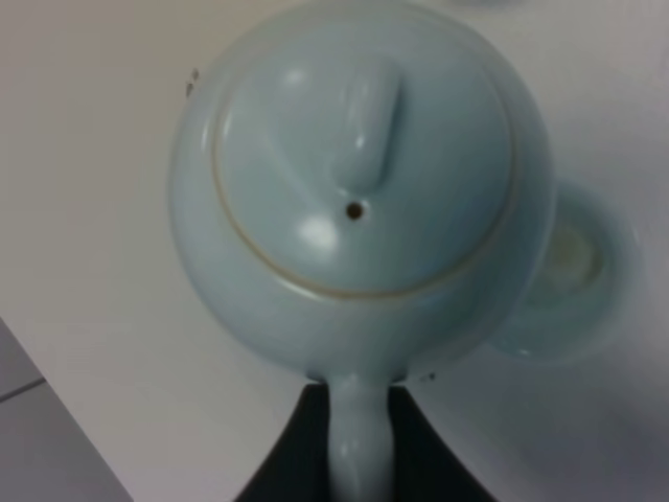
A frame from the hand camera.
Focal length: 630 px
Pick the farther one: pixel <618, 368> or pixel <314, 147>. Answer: pixel <618, 368>
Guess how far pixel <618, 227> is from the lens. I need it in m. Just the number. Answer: 0.215
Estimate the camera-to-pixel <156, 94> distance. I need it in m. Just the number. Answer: 0.298
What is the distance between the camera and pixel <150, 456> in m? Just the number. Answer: 0.348
